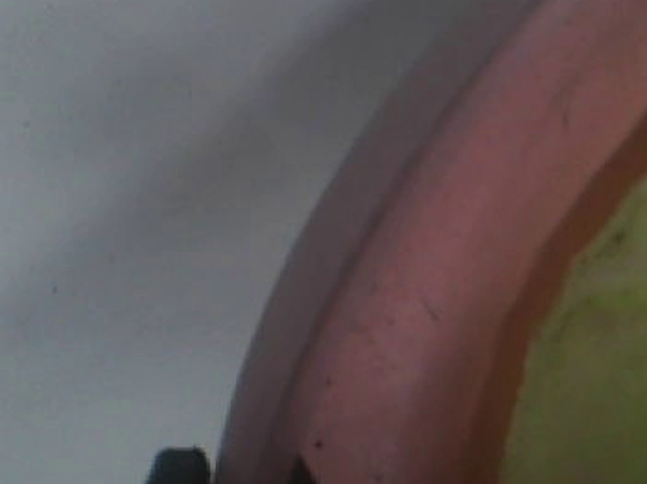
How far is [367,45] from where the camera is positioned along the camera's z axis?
246mm

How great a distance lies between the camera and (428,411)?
0.132 m

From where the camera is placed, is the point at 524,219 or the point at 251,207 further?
the point at 251,207

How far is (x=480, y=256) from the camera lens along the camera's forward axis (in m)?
0.128

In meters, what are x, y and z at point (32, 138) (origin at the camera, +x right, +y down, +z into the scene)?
(-0.070, -0.025, 0.217)

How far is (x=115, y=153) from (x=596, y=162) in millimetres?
130

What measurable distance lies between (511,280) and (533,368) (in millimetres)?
14

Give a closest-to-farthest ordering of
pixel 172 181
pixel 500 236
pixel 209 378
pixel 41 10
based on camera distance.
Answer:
pixel 500 236, pixel 41 10, pixel 172 181, pixel 209 378

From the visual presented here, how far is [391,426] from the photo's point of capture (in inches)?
5.14

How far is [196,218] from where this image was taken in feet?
0.786

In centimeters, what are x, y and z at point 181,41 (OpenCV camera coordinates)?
(-3.5, -4.9, 22.5)

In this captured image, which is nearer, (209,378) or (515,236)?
(515,236)

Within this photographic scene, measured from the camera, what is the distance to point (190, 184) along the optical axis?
23.6 centimetres

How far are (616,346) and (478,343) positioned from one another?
2.1cm

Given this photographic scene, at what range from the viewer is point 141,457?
0.831 ft

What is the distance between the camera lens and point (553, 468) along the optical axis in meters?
0.140

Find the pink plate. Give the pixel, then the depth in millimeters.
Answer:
[424,348], 129 millimeters
